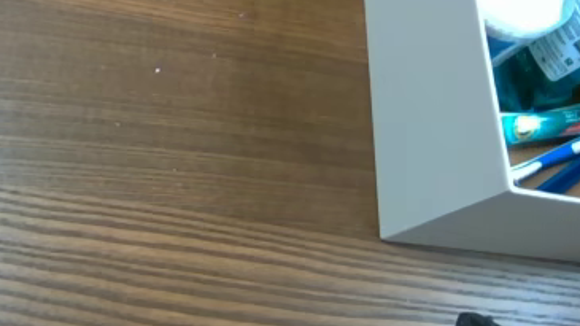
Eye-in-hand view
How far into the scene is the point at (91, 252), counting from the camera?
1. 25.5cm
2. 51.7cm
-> 1.
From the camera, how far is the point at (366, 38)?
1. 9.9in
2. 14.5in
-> 2.
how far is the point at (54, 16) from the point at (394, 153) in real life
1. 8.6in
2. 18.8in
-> 1.
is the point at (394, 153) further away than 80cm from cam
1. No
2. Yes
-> 1.
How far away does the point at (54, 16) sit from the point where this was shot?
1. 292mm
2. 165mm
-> 1.
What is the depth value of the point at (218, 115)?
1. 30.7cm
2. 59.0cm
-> 1.
